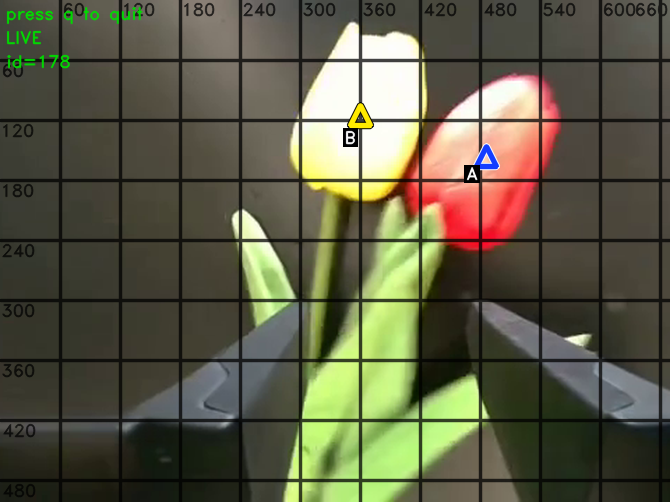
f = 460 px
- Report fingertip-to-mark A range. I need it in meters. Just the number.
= 0.045
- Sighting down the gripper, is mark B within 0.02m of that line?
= No
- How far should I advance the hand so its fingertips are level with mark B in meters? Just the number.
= 0.024
